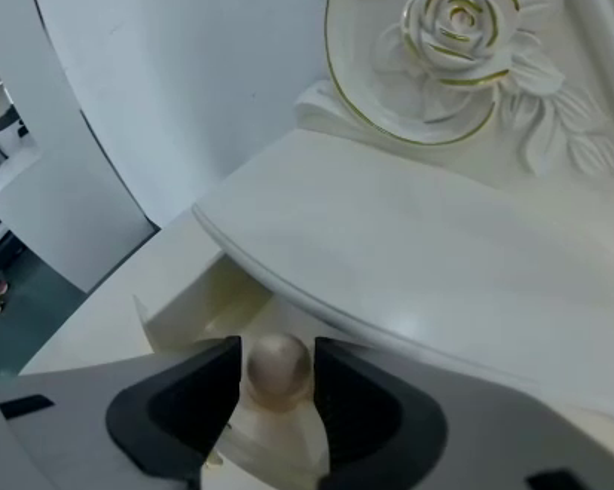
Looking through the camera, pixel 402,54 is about 10.3 cm away.
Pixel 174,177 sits 50.5 cm from the camera.
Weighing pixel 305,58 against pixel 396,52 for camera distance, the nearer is pixel 396,52.
